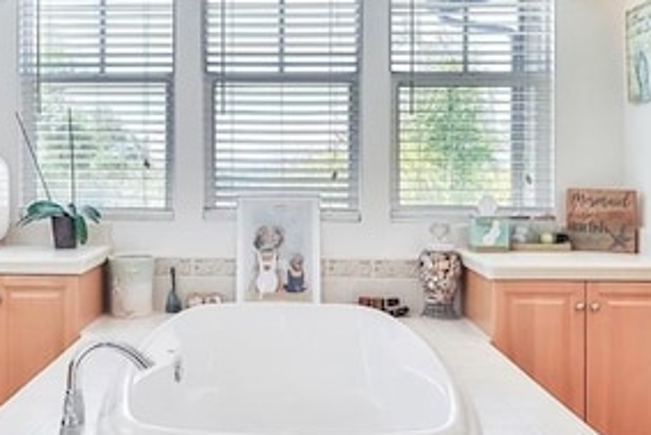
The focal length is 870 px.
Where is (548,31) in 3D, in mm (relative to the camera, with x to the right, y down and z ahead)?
(925, -779, 3848)

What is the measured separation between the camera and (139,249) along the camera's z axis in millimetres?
3708

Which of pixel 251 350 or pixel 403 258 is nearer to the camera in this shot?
pixel 251 350

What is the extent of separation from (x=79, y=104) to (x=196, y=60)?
55 centimetres

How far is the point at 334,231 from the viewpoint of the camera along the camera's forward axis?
3.77 metres

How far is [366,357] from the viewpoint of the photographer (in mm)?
2990

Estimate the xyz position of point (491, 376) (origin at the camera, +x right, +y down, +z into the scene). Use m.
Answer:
(0.48, 0.47, 2.58)

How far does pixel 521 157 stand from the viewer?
3.84 m

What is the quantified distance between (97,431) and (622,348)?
2090 mm

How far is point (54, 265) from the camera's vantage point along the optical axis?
3.11 metres

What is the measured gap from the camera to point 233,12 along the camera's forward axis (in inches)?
149

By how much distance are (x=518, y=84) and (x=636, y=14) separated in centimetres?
51

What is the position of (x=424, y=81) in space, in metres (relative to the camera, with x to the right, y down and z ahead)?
(0.41, -0.57, 3.80)

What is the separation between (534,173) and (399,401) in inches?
61.0

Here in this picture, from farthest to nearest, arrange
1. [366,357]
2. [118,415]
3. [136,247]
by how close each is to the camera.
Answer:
[136,247] → [366,357] → [118,415]

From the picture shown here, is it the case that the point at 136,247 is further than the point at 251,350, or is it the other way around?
the point at 136,247

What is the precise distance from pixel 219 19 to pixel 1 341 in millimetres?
1649

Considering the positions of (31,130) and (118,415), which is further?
(31,130)

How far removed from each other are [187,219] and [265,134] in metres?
0.50

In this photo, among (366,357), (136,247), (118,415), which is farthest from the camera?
(136,247)

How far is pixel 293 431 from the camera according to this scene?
2.82 metres

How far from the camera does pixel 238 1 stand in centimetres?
378

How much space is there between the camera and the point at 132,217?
12.2ft
